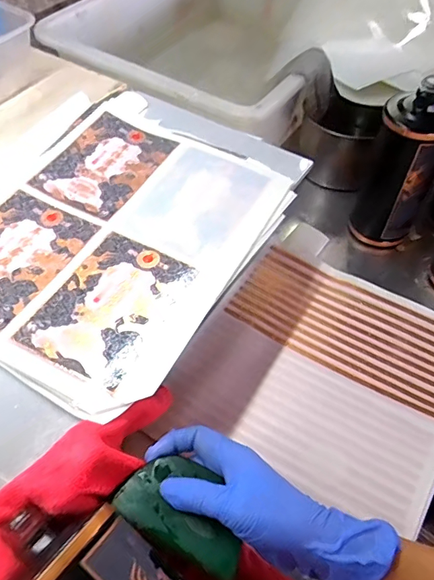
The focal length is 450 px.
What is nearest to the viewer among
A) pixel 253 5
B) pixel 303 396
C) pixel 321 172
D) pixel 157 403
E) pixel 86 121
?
pixel 157 403

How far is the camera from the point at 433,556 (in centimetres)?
29.7

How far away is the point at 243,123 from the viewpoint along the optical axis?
0.547 metres

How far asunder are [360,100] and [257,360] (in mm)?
390

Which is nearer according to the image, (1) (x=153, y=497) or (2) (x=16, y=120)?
(1) (x=153, y=497)

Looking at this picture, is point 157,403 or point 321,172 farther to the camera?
point 321,172

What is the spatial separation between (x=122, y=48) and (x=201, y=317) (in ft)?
2.117

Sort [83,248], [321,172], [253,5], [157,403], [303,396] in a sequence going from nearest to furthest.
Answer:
[157,403] → [83,248] → [303,396] → [321,172] → [253,5]

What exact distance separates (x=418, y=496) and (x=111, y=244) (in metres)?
0.361

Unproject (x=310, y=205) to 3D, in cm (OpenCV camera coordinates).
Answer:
(13.7, -12.1, 67.2)

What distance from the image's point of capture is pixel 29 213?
43.2 centimetres

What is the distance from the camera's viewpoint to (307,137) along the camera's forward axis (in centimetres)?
68.2

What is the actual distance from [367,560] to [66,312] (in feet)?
0.917

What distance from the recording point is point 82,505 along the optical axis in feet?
0.925

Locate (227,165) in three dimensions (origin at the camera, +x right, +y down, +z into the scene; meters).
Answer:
(0.011, -0.129, 0.486)

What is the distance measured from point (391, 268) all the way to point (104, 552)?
48.7 cm

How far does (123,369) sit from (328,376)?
0.238 m

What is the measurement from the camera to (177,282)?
0.390 metres

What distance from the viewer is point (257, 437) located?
43.8 cm

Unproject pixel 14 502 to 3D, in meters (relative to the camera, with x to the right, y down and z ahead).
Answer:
(-0.121, 0.128, 0.264)

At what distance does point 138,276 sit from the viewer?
0.391 meters

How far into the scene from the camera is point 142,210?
44.3 centimetres

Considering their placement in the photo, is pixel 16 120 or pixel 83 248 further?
pixel 16 120
